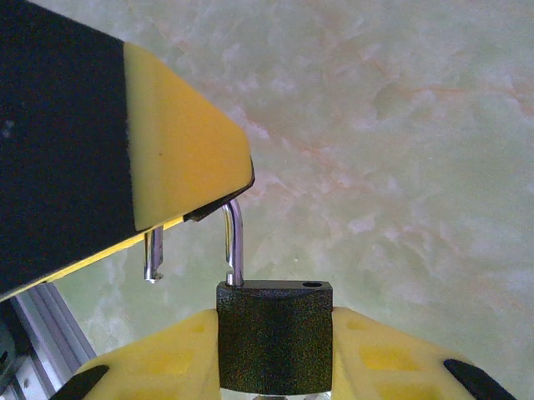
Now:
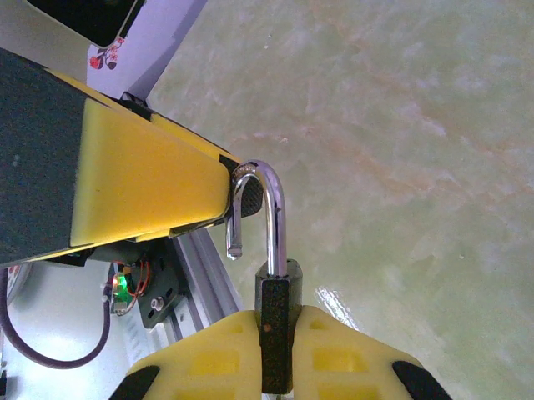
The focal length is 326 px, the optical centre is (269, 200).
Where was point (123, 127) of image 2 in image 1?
moved
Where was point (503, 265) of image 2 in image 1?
[330, 261]
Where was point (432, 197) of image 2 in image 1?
[265, 202]
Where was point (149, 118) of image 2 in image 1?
moved
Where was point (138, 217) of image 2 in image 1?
moved
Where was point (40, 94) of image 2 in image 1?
moved
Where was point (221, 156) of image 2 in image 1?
moved
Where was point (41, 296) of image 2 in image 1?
out of view
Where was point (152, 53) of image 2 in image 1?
out of view
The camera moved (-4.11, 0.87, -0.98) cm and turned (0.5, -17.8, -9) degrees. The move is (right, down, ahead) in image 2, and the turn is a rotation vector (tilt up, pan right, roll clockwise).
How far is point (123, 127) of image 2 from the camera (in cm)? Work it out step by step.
Same point in image 1: it moved, so can't triangulate
Depth by eye ≈ 7.7 cm
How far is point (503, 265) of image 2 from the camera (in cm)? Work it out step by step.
Same point in image 1: (330, 261)
Lens distortion: small
Corrected for the turn = (330, 261) rotated by (-0.5, 17.8, 9) degrees = (433, 289)
Disparity in x = 433 - 503 = -70 px
Pixels from centre = 433 - 269 = 164 px
Depth = (focal length * move right - pixels from centre * move ahead) / disparity = (326 * (-4.11) - 164 * (-0.98)) / (-70) = (-1339.86 - (-160.72)) / (-70) = -1179.14 / (-70) = 16.8 cm
